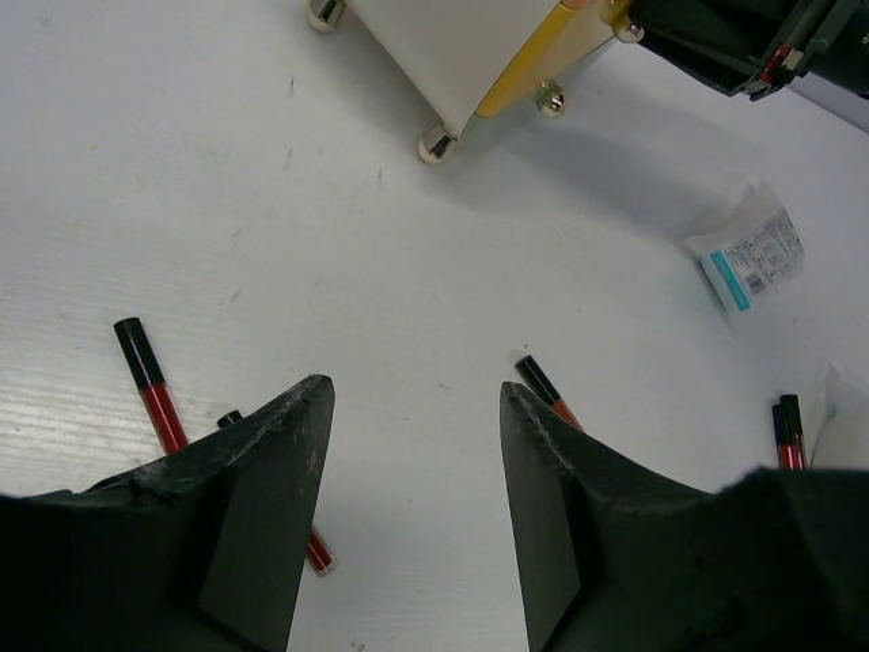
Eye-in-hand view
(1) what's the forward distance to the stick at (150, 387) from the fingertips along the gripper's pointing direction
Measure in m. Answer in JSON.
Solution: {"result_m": 0.068}
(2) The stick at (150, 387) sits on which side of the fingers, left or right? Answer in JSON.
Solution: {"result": "left"}
